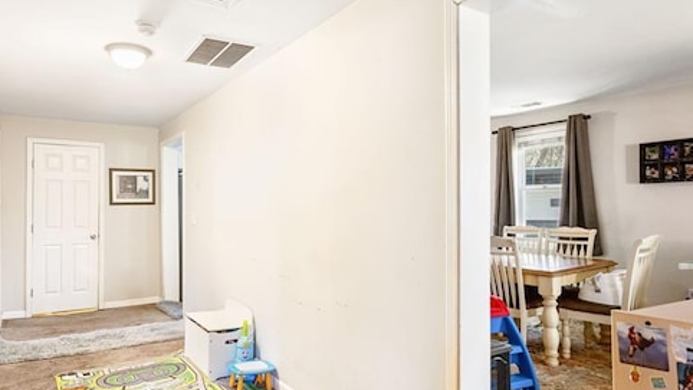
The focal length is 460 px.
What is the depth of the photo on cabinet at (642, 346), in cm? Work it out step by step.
Opposite edges: (617, 346), (667, 346)
True size ≈ 14.2 cm
Size in the image = 667 − 617 = 50 px
Depth = focal length × true size / size in the image = 460 × 14.2 / 50 = 130.6 cm
